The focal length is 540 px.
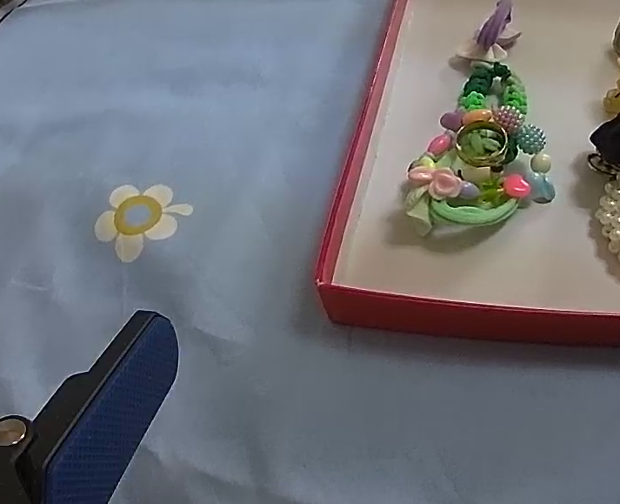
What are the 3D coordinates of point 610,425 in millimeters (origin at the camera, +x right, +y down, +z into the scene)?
(104, 67, 166)

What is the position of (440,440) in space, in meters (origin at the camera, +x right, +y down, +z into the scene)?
(0.043, 0.067, 0.178)

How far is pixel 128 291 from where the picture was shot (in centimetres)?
23.3

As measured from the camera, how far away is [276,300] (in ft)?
0.719

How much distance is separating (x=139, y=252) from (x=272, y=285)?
6.8 centimetres

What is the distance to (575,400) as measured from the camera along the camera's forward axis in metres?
0.173

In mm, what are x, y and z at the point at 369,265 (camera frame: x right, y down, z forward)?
(24, 5, 223)

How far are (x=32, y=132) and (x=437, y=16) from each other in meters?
0.274

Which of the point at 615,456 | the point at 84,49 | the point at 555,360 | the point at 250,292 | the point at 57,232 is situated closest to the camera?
the point at 615,456

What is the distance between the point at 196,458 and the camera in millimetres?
190

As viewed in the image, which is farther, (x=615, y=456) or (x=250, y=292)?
(x=250, y=292)

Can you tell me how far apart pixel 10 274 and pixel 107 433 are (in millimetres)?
200

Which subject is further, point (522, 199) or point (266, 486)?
point (522, 199)

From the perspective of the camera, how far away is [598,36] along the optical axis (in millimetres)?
279

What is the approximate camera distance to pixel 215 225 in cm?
24.5

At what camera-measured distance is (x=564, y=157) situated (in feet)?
0.774

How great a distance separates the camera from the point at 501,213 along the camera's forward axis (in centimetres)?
21.1

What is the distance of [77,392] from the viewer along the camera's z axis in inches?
3.49

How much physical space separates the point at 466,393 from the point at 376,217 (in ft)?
0.291

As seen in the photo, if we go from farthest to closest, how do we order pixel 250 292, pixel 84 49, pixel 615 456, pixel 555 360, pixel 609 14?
pixel 84 49 → pixel 609 14 → pixel 250 292 → pixel 555 360 → pixel 615 456

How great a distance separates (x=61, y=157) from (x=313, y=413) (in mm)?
209

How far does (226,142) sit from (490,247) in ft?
0.475

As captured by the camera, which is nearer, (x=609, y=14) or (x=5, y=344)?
(x=5, y=344)
